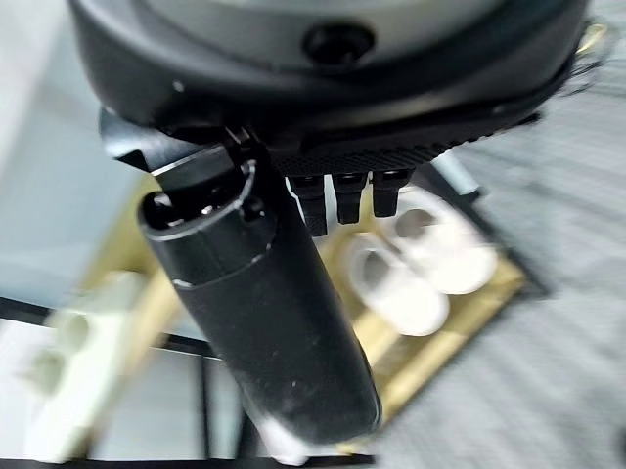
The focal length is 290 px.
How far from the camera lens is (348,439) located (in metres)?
0.09

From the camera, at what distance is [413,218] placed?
1.613 feet

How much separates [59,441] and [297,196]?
435 mm

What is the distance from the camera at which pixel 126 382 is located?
1.134 ft

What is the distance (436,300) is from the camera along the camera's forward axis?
448 millimetres

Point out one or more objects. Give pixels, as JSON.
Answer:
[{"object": "bottom-shelf slippers", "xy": [415, 258]}]

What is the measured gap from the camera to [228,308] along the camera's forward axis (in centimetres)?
6.1

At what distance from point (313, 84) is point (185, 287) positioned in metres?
0.04

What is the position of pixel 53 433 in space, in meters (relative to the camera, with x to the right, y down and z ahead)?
(-0.302, 0.223, 0.343)

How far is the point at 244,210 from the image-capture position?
5.5 centimetres

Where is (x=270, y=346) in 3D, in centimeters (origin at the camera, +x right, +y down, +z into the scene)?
(-0.9, 2.2, 6.4)

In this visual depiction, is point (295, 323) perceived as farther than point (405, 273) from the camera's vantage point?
No

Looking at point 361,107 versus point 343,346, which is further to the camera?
point 343,346

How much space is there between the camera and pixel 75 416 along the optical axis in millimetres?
352

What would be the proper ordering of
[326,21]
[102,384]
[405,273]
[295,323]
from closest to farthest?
[326,21]
[295,323]
[102,384]
[405,273]

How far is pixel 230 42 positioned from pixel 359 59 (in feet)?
0.06

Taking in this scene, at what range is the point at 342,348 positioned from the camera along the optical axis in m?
0.07

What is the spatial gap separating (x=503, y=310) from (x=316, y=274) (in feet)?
2.42
